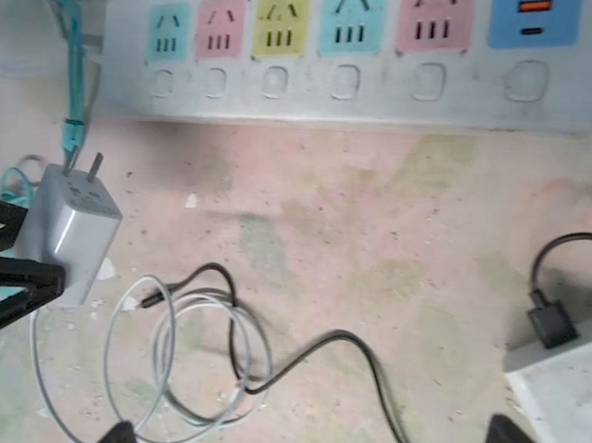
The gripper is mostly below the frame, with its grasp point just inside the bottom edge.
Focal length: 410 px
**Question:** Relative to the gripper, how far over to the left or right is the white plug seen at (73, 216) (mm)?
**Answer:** 104 millimetres to the left

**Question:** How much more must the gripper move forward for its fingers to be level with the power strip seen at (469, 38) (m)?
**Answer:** 0.139 metres

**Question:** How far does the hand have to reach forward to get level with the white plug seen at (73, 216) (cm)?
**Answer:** 9.9 centimetres

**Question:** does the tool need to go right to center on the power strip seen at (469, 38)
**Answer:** yes

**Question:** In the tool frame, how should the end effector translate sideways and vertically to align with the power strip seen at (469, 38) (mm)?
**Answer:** 75 millimetres to the right; 65 millimetres up

